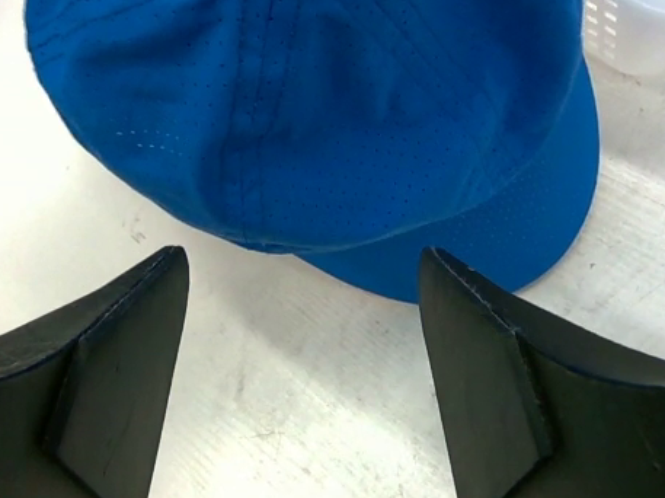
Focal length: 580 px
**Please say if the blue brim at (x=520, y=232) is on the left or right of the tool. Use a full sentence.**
With respect to the fingers, the blue brim at (x=520, y=232) is located on the right.

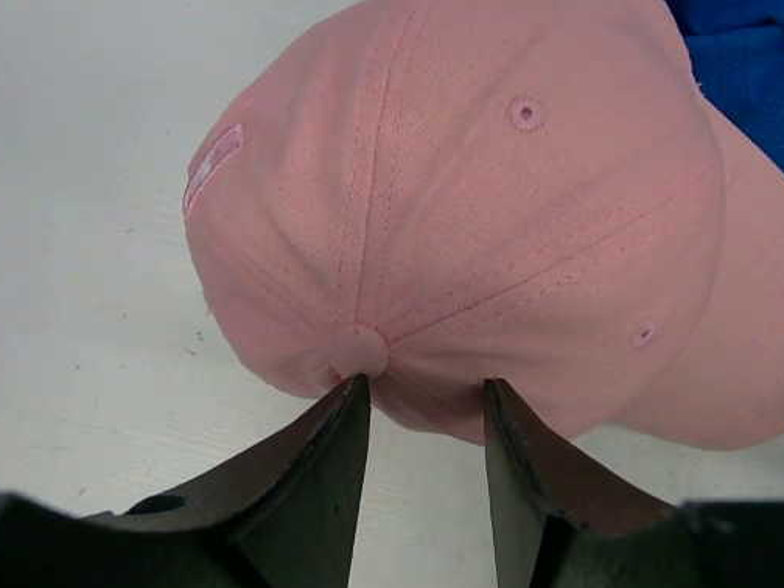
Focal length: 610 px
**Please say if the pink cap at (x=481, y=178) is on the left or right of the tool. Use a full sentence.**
With respect to the fingers, the pink cap at (x=481, y=178) is located on the right.

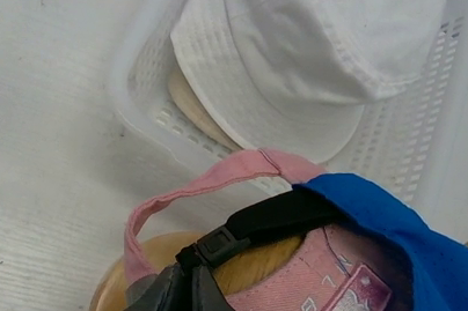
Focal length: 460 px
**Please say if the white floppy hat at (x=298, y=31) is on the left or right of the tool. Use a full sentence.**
With respect to the fingers, the white floppy hat at (x=298, y=31) is located on the right.

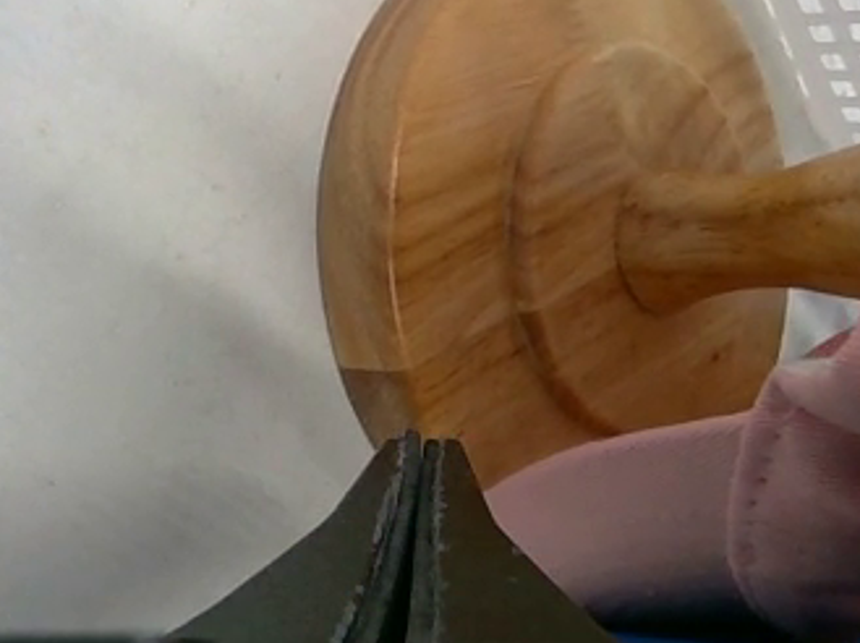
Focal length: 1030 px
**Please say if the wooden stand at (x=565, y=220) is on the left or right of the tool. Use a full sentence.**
With respect to the fingers, the wooden stand at (x=565, y=220) is located on the right.

